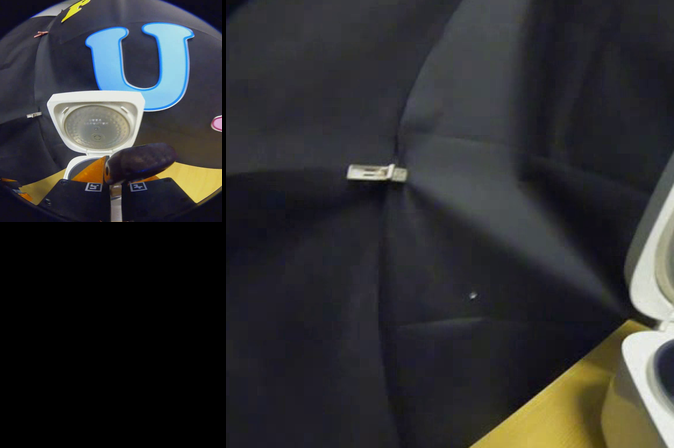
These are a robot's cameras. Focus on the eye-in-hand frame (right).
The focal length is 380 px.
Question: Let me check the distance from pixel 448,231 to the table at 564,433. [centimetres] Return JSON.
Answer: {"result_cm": 42}

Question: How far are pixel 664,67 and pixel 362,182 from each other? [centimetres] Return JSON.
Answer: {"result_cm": 49}

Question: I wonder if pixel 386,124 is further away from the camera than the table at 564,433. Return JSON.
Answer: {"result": true}

